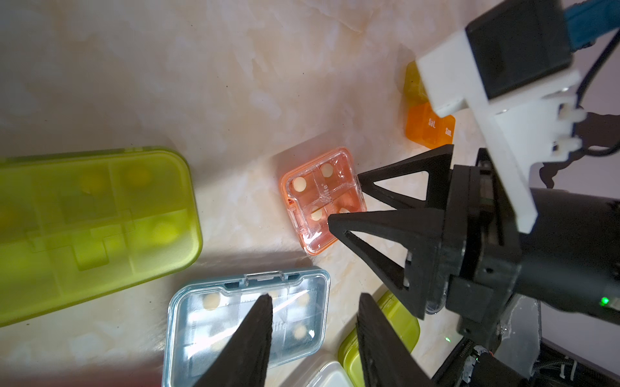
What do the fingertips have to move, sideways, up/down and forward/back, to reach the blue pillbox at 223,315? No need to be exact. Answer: left 6 centimetres / down 5 centimetres / forward 3 centimetres
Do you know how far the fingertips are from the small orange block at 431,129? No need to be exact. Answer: 23 centimetres
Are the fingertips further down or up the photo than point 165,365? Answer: up
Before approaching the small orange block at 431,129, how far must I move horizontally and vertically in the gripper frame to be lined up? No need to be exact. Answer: right 13 centimetres / up 3 centimetres
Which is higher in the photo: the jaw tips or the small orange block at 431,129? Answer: the small orange block at 431,129
